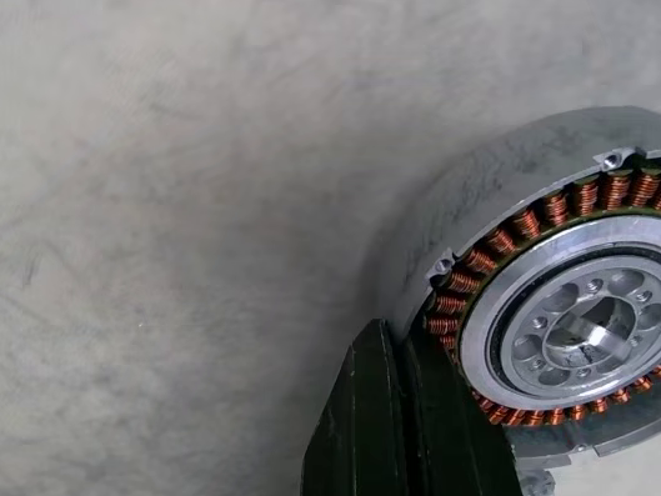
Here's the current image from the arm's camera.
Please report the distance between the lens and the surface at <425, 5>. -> ~9.1 centimetres
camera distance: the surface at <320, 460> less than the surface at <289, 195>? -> yes
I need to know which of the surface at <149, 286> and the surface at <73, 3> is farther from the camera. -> the surface at <149, 286>
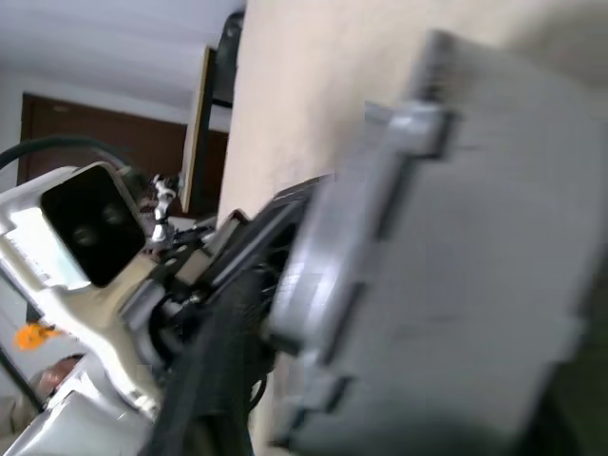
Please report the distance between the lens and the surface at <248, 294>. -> ~8.7 centimetres
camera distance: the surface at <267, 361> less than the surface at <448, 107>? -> no
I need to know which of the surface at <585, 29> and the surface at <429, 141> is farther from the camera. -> the surface at <585, 29>
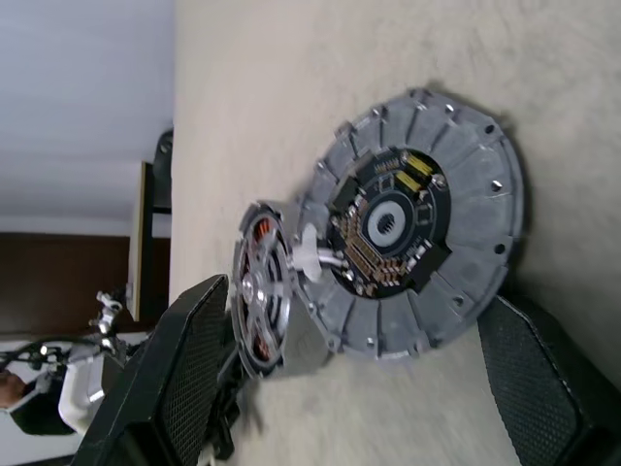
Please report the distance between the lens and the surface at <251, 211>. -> ~20.4 centimetres
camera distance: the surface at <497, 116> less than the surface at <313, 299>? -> yes
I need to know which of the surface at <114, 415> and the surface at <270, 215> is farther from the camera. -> the surface at <270, 215>
